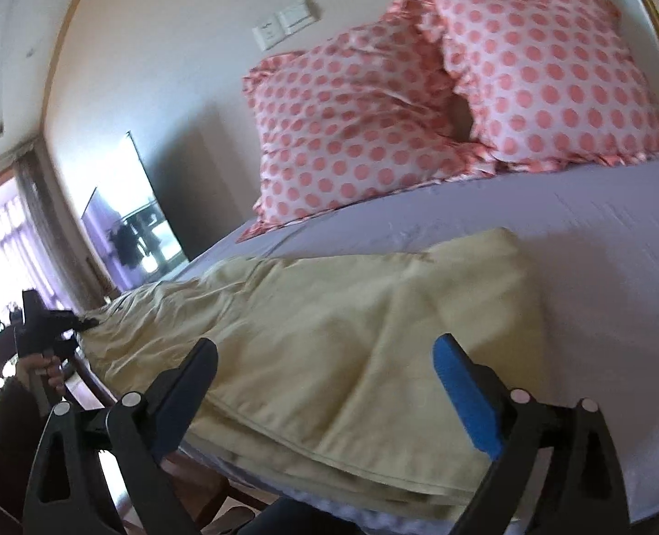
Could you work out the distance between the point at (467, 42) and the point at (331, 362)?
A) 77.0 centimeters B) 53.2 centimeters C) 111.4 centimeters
B

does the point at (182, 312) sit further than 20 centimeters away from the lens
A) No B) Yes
B

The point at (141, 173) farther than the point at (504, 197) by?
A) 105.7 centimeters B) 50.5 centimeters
B

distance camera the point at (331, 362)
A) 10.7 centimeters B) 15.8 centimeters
B

